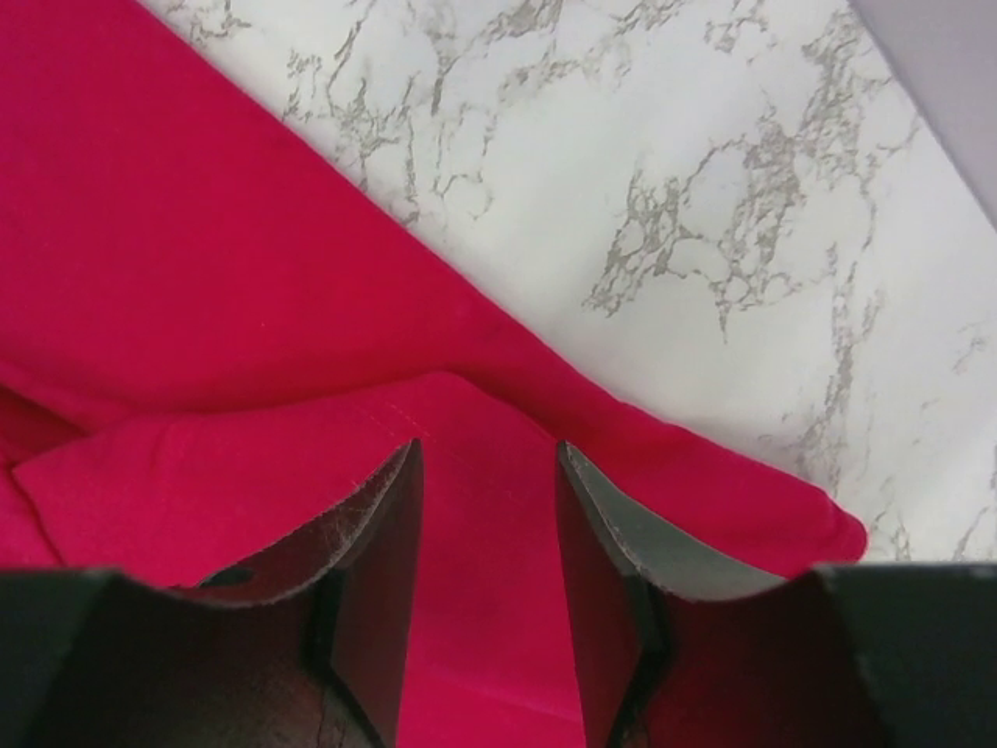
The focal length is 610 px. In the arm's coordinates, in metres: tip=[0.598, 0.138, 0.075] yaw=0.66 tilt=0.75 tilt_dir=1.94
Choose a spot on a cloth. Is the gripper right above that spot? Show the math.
Cloth: pixel (212, 370)
Where the gripper would land: (458, 427)
Offset right in the picture ≈ -0.070 m
Offset up in the picture ≈ 0.019 m
Picture right, in the arm's axes = (cos(yaw), sin(yaw)) = (cos(0.66), sin(0.66)) = (0.790, 0.613)
Picture up, in the arm's axes = (-sin(yaw), cos(yaw)) = (-0.613, 0.790)
Move = offset right · picture right + offset up · picture up = -0.070 · (0.790, 0.613) + 0.019 · (-0.613, 0.790) = (-0.067, -0.028) m
Goal = tip + move = (0.598, 0.138) + (-0.067, -0.028) = (0.531, 0.110) m
Length of the move = √((-0.067)² + (-0.028)²) = 0.073 m
Lined up (within 0.02 m)? 0.073 ≥ 0.02, so no
